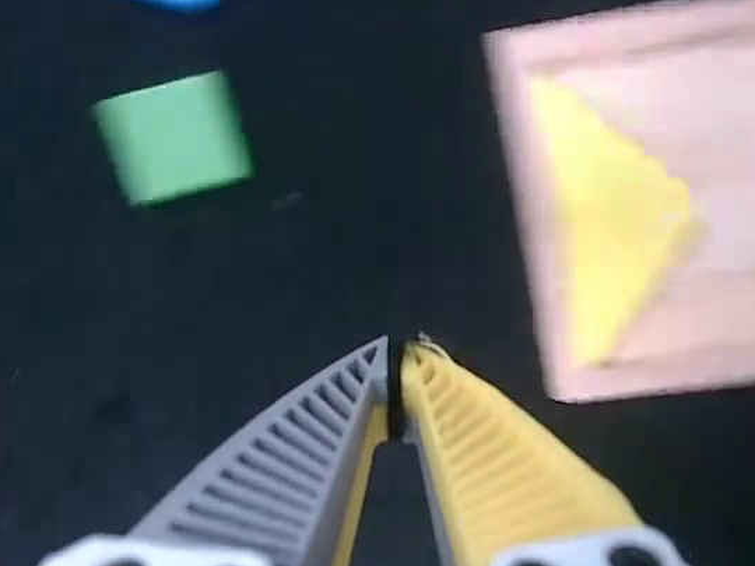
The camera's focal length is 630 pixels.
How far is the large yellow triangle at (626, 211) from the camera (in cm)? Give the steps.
True size ≈ 4.3 cm
Edge pixels: (558, 222), (690, 202)
Size in the image = √((690 - 558)² + (222 - 202)²) = 134 px
Distance from the camera = focal length · true size / size in the image = 630 · 4.3 / 134 = 20.2 cm
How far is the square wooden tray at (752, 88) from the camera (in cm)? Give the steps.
True size ≈ 12.6 cm
Edge pixels: (680, 0), (749, 380)
Size in the image = √((749 - 680)² + (380 - 0)²) = 386 px
Distance from the camera = focal length · true size / size in the image = 630 · 12.6 / 386 = 20.6 cm
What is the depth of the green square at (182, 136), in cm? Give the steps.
True size ≈ 4.3 cm
Edge pixels: (112, 156), (237, 122)
Size in the image = √((237 - 112)² + (156 - 122)²) = 130 px
Distance from the camera = focal length · true size / size in the image = 630 · 4.3 / 130 = 20.8 cm
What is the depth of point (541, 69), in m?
0.21
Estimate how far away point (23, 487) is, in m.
0.22
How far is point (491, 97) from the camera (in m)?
0.21
